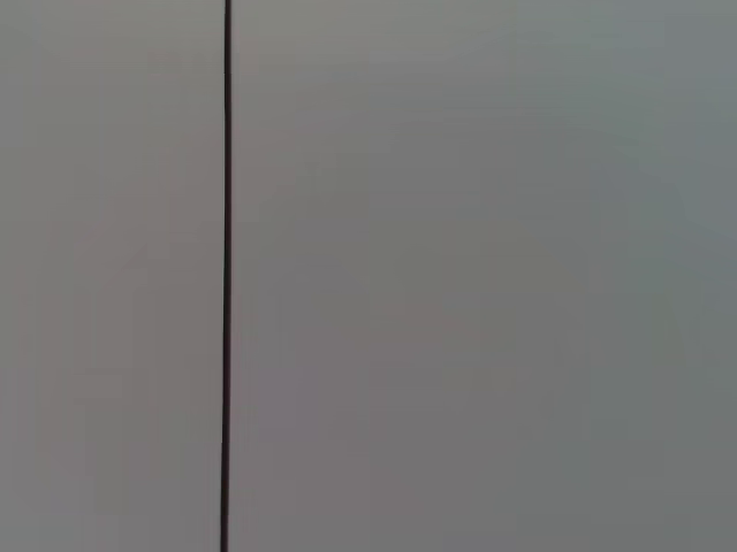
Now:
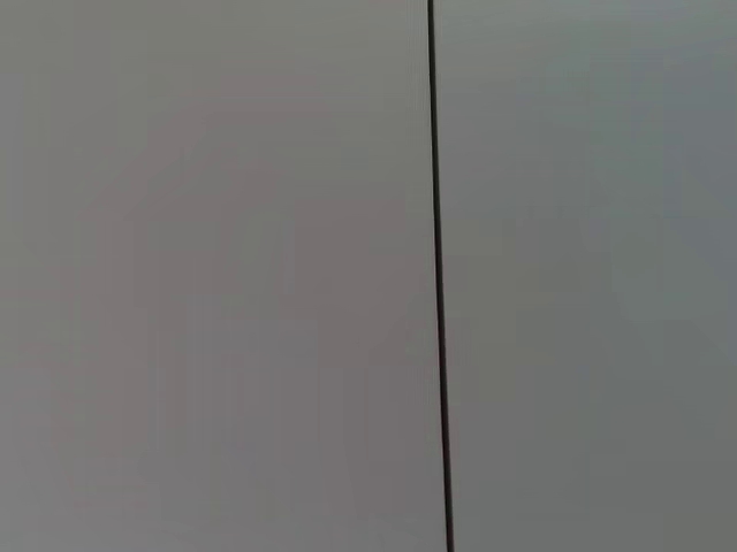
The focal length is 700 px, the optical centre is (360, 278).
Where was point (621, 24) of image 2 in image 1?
[423, 66]
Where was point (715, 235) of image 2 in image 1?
[497, 290]
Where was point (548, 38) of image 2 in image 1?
[351, 70]
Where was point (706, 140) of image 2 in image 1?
[494, 195]
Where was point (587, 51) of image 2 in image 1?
[389, 90]
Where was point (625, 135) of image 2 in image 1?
[421, 183]
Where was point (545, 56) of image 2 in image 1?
[347, 90]
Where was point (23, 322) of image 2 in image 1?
out of view
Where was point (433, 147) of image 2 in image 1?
[222, 179]
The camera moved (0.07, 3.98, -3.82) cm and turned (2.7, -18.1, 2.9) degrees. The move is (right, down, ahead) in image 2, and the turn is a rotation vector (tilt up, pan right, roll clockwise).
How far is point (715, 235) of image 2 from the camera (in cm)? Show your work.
Match in image 1: (497, 290)
Lens distortion: small
Without the rotation = (497, 290) rotated by (-2.7, 18.1, -2.9) degrees = (753, 313)
Parallax in y = 313 − 235 = 78 px
Pixels from centre = 313 − 278 = 35 px
Depth = (focal length × move down − pixels from centre × move ahead) / parallax = (700 × 3.98 − 35 × (-3.82)) / 78 = (2786 − (-133.7)) / 78 = 2919.7 / 78 = 37.4 cm
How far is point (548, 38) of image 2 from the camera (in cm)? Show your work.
Match in image 1: (351, 70)
Lens distortion: small
Without the rotation = (351, 70) rotated by (-2.7, 18.1, -2.9) degrees = (567, 92)
Parallax in y = 92 − 38 = 54 px
Pixels from centre = 92 − 278 = -186 px
Depth = (focal length × move down − pixels from centre × move ahead) / parallax = (700 × 3.98 − (-186) × (-3.82)) / 54 = (2786 − 710.52) / 54 = 2075.48 / 54 = 38.4 cm
